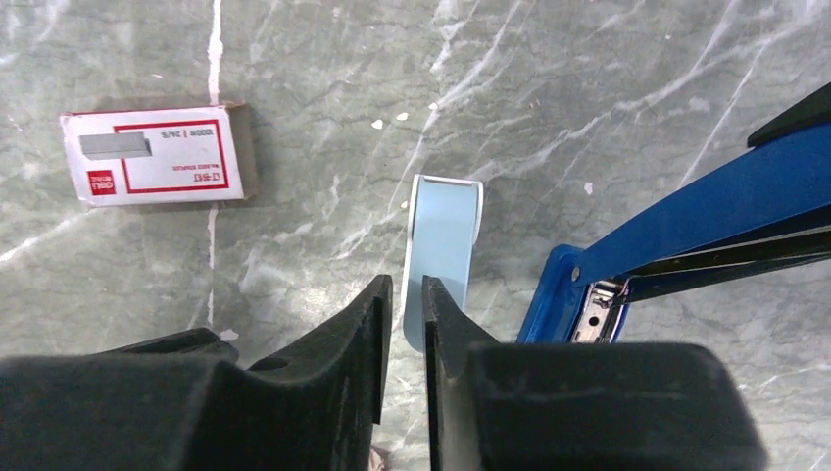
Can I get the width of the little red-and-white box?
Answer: The width of the little red-and-white box is 3.6 cm.
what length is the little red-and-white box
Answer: The estimated length of the little red-and-white box is 7.2 cm.
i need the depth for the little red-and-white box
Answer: The z-distance from the camera to the little red-and-white box is 16.7 cm.
